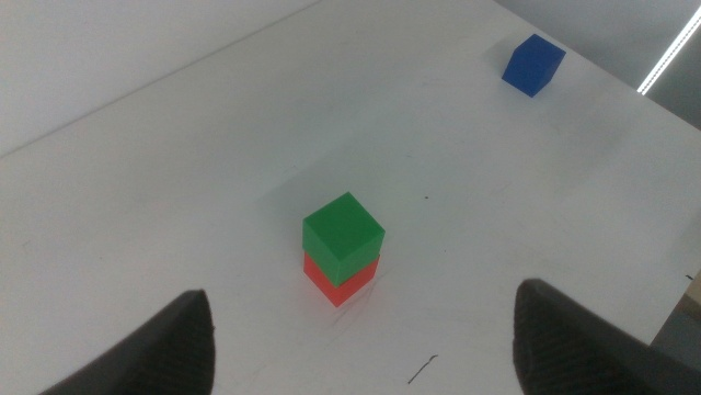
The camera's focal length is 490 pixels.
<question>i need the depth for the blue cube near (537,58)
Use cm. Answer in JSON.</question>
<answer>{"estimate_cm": 64.1}</answer>
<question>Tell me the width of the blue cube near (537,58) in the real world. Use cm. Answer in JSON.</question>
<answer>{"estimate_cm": 6.0}</answer>
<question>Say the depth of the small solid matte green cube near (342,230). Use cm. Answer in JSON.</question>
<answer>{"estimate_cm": 39.2}</answer>
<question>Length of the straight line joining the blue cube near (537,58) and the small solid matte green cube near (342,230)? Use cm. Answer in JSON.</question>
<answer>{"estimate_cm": 40.5}</answer>
